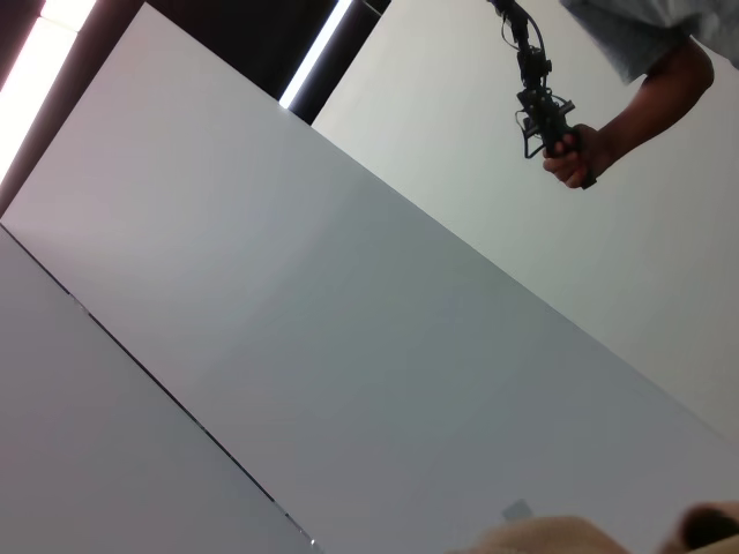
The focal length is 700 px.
> From where this photo was taken, how far away is the spot at (170,356)? Answer in centimeters. Round it. Don't use digits.
ninety-seven centimetres
> Give me the direct distance from the spot at (134,428) to the spot at (721,99). Answer in centimeters. Round it. Don't use digits.
one hundred eighty-three centimetres
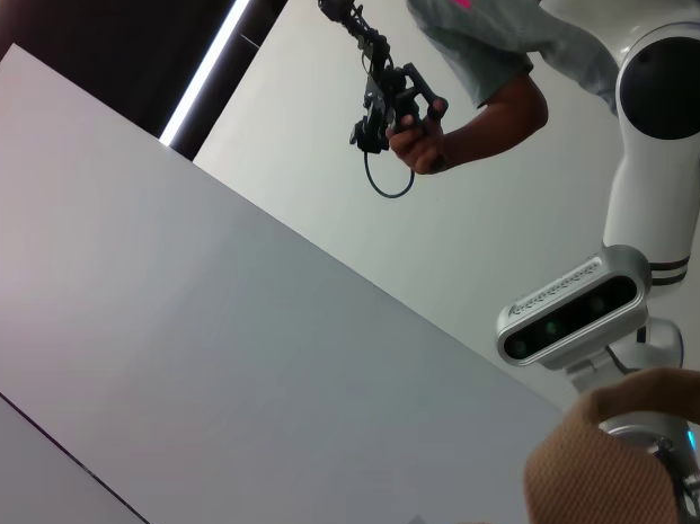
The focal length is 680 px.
> From where this photo was taken, how far away is the spot at (130,49)? Answer in centimeters. Round it. Don't use digits.
three hundred forty-four centimetres
> Give me the direct distance from the spot at (545,221) to the spot at (273,83). Answer in centimeters. Round it. Don't use digits.
one hundred twelve centimetres
